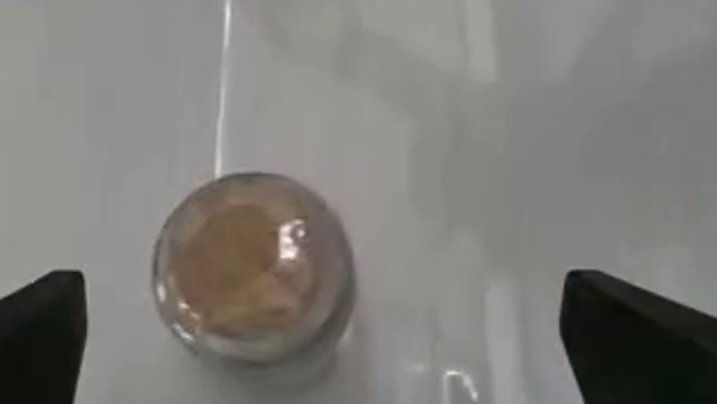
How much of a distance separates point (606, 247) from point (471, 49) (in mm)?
64

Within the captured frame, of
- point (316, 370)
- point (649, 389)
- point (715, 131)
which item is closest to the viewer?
point (649, 389)

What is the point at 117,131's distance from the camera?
0.668ft

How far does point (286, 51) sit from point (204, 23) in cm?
2.7

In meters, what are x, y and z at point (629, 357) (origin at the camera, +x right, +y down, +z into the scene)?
(0.032, 0.019, 0.096)

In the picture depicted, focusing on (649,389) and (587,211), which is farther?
(587,211)

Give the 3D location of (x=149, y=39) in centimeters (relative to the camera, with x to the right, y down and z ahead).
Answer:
(-6.2, -4.8, 21.3)

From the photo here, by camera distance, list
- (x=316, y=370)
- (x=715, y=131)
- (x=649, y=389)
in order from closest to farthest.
(x=649, y=389), (x=316, y=370), (x=715, y=131)

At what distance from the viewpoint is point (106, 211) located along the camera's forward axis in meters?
0.20

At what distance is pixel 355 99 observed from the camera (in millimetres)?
207

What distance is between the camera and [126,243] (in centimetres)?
19.3

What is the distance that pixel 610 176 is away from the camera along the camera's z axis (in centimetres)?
20.0

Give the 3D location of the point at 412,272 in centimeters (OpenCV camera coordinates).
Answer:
(1.3, 1.8, 19.2)

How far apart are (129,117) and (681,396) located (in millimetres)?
162

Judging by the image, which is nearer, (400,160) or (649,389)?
(649,389)

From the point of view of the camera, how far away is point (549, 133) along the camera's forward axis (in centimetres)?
20.4

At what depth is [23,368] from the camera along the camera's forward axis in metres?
0.08

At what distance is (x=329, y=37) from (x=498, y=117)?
5.3 centimetres

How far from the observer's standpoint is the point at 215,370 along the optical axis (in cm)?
18.3

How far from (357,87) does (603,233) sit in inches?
2.93

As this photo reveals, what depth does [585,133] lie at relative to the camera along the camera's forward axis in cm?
20.4

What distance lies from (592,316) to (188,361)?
11.1 centimetres
